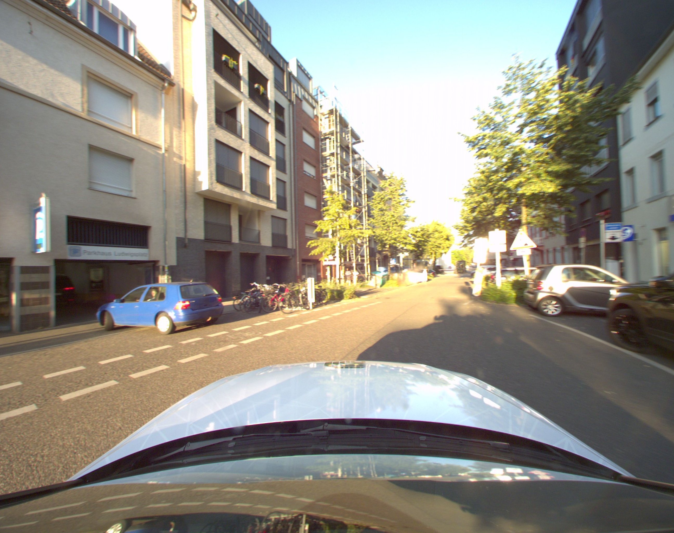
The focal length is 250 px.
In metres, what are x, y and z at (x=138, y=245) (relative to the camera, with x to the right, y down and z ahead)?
(-9.90, -0.96, 12.30)

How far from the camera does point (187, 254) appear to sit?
12.5m

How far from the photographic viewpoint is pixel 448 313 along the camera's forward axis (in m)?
8.31

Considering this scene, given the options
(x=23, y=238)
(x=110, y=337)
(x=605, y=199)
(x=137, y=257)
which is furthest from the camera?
(x=605, y=199)

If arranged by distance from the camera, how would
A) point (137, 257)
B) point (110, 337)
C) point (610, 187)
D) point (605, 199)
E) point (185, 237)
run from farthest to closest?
point (605, 199), point (610, 187), point (185, 237), point (137, 257), point (110, 337)

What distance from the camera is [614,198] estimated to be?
47.3 feet

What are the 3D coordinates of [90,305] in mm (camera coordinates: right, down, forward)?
(-13217, 2120, 13294)

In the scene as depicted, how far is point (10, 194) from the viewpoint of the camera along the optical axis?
7.69m

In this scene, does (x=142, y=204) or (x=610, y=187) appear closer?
(x=142, y=204)

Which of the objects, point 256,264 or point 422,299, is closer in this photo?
point 422,299

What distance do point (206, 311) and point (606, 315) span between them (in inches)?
367

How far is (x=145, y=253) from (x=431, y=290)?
52.6 feet

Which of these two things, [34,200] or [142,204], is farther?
[142,204]

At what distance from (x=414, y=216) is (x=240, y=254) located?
49.9 feet

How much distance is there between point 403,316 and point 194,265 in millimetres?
10706

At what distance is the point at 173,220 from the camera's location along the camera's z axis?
11.9 m

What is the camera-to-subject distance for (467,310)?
8.60 m

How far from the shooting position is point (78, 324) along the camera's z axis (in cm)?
889

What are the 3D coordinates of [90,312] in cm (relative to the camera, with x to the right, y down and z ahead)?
(-1158, 214, 1160)

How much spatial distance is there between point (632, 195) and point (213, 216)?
75.0 feet

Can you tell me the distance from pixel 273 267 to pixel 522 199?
17140 millimetres

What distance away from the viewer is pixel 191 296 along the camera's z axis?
289 inches

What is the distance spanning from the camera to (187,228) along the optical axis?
12.5 m
